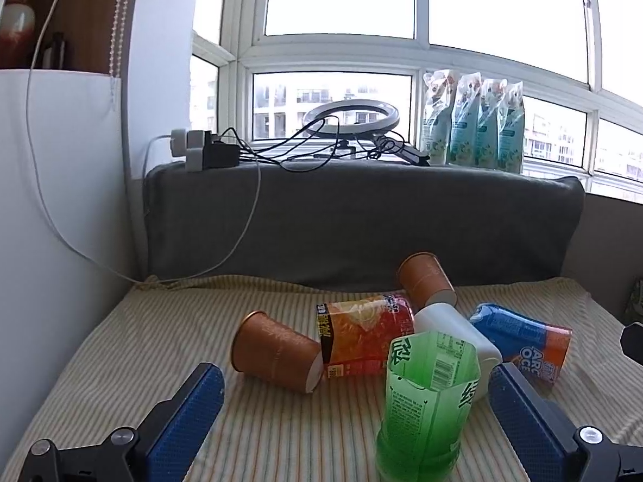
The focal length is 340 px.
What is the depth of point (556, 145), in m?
1.277
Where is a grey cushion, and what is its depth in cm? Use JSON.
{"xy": [363, 220], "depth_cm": 54.1}
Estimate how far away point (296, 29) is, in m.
1.034
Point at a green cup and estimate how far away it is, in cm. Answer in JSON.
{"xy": [426, 416], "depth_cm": 17.9}
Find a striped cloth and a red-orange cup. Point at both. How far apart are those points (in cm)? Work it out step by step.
Striped cloth: pixel (281, 454), depth ≈ 24.7 cm
Red-orange cup: pixel (366, 334), depth ≈ 31.4 cm
Gap in the image plane ≈ 11.9 cm
Depth gap = 31.4 − 24.7 = 6.7 cm
Total distance = √(gap in the image plane² + depth gap²) = √(11.9² + 6.7²) = 13.7 cm
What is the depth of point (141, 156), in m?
0.523
